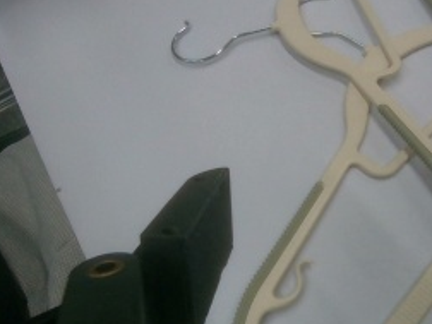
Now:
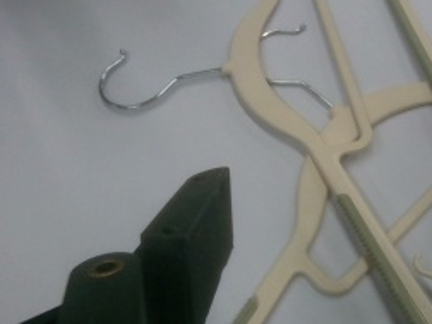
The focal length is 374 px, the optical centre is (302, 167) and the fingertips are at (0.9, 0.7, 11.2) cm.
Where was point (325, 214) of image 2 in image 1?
[369, 121]
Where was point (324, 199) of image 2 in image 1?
[367, 110]
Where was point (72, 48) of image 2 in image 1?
[144, 22]
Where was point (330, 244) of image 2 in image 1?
[375, 142]
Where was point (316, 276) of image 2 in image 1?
[367, 165]
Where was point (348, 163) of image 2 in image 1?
[383, 85]
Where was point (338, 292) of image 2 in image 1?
[386, 175]
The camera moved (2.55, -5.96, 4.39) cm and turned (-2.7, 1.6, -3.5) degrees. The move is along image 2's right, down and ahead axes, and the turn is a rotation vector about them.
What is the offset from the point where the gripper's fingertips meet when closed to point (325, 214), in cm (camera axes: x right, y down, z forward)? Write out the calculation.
In image 1: (369, 121)
Lens distortion: small
Corrected for the turn = (369, 121) rotated by (2.7, -1.6, 3.5) degrees = (362, 107)
Parallax in y = 107 - 214 = -107 px
Pixels from centre = 107 - 167 = -60 px
Depth = (focal length * move down - pixels from centre * move ahead) / parallax = (374 * (-5.96) - (-60) * 4.39) / (-107) = (-2229.04 - (-263.4)) / (-107) = -1965.64 / (-107) = 18.4 cm
Right of the camera = (x - centre x) * depth / focal length = (325 - 302) * 18.4 / 374 = 1.1 cm
Down from the camera = (y - centre y) * depth / focal length = (214 - 167) * 18.4 / 374 = 2.3 cm
From the fingertips = (right, down, depth) - fingertips = (1.1, 2.3, 18.4) - (0.9, 0.7, 11.2) = (0.2, 1.6, 7.2) cm
Between the fingers? no
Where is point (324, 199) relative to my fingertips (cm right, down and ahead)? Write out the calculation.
In image 1: (367, 110)
Lens distortion: small
Corrected for the turn = (367, 110) rotated by (2.7, -1.6, 3.5) degrees = (361, 96)
Parallax in y = 96 - 199 = -103 px
Pixels from centre = 96 - 167 = -71 px
Depth = (focal length * move down - pixels from centre * move ahead) / parallax = (374 * (-5.96) - (-71) * 4.39) / (-103) = (-2229.04 - (-311.69)) / (-103) = -1917.35 / (-103) = 18.6 cm
Right of the camera = (x - centre x) * depth / focal length = (324 - 302) * 18.6 / 374 = 1.1 cm
Down from the camera = (y - centre y) * depth / focal length = (199 - 167) * 18.6 / 374 = 1.6 cm
From the fingertips = (right, down, depth) - fingertips = (1.1, 1.6, 18.6) - (0.9, 0.7, 11.2) = (0.2, 0.9, 7.4) cm
Between the fingers? no
